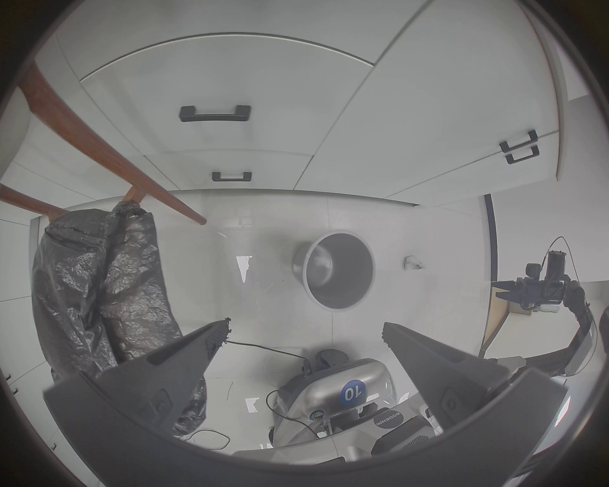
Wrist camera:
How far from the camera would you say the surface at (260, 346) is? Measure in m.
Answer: 0.589 m
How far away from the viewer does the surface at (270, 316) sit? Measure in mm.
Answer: 610 mm
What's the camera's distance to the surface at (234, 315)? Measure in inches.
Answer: 22.5 in
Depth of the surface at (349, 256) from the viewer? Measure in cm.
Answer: 56.9 cm
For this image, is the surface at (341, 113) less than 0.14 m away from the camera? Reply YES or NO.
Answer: NO
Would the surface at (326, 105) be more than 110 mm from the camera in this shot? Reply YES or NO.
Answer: YES
